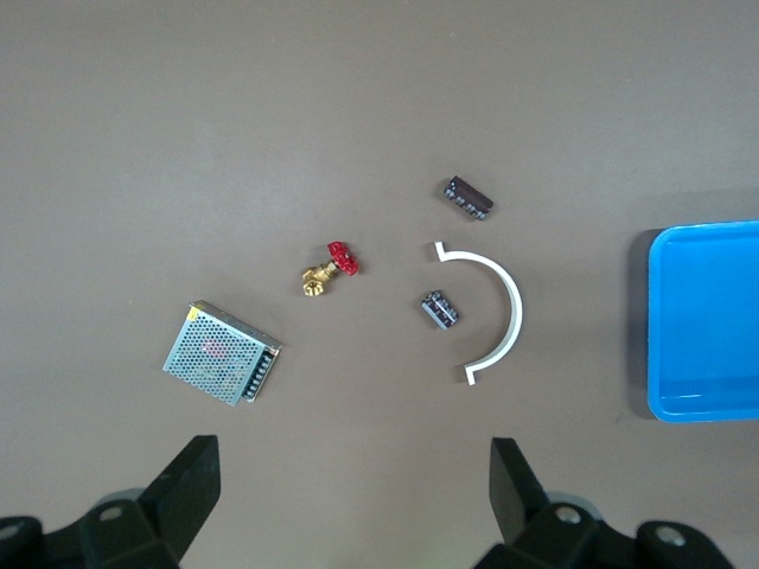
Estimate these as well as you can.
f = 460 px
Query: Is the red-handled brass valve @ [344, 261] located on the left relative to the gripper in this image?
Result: yep
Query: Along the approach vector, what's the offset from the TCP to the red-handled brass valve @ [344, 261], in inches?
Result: 16.6 in
